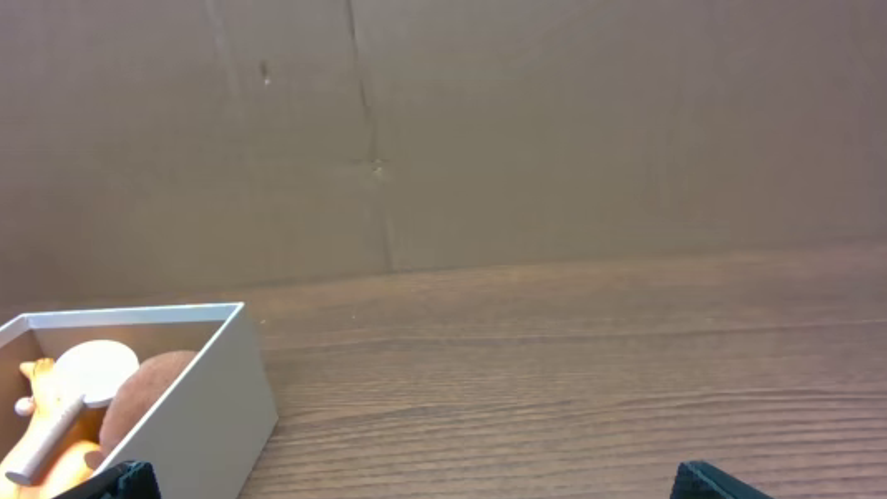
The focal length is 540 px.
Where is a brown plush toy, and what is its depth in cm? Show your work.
Position in the image: (148, 383)
Endpoints: (99, 438), (175, 352)
Apparent size = sqrt((175 - 99)^2 + (438 - 352)^2) = 115 px
Physical size: about 6.6 cm
Distance = focal length * physical size / apparent size = 540 * 6.6 / 115 = 31.0 cm
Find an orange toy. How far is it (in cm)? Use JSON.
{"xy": [52, 408], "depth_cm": 34.2}
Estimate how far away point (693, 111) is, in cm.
52.6
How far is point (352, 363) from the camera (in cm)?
47.7
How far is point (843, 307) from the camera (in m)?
0.46
